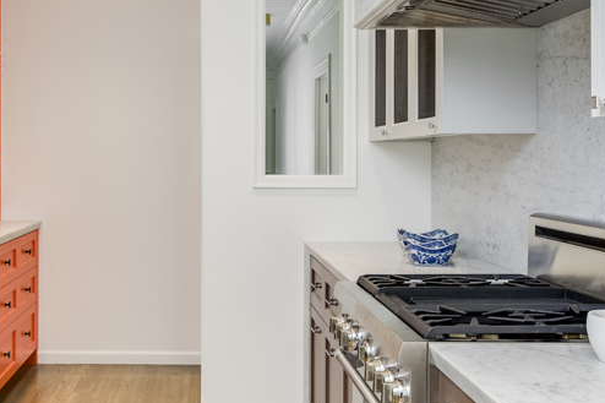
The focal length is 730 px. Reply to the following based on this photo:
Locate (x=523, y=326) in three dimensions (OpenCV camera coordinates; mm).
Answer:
(483, 277, 1746)

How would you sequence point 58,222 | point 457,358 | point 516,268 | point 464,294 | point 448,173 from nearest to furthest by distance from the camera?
point 457,358
point 464,294
point 516,268
point 448,173
point 58,222

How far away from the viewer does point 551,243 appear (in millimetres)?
2429

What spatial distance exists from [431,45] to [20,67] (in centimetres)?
285

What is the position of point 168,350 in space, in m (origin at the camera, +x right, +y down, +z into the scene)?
(-0.86, 0.95, 4.65)

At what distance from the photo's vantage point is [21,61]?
174 inches

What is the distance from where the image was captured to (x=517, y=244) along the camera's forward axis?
2768 mm

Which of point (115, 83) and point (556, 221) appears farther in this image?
point (115, 83)

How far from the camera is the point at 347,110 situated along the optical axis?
11.8ft

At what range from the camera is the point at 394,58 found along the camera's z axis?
3.07 metres

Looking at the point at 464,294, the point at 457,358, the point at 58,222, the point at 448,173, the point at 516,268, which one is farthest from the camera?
the point at 58,222

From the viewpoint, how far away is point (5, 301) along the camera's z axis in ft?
12.3

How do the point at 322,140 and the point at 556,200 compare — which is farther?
the point at 322,140

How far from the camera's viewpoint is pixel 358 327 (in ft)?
6.99

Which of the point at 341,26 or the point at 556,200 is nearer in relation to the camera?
the point at 556,200

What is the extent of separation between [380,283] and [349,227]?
1292 millimetres

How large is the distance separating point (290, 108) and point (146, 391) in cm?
179

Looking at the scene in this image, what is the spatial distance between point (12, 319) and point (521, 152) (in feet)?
8.94

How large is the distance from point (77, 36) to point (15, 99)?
566 millimetres

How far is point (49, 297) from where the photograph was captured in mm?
4514

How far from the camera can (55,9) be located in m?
4.44

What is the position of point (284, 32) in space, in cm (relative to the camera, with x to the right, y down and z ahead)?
(-9, -82, 357)

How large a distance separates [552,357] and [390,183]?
2076 mm
